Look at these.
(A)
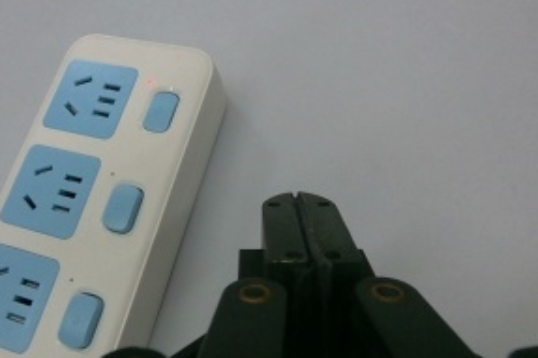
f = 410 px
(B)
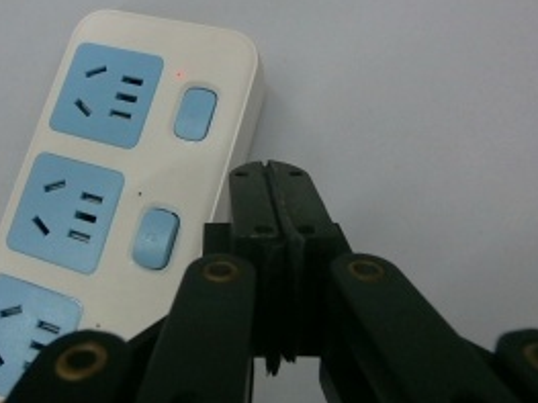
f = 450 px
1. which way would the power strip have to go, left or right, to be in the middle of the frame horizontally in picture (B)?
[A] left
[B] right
B
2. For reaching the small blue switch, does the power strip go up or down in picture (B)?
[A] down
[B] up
A
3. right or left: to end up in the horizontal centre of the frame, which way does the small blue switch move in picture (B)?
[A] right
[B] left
A
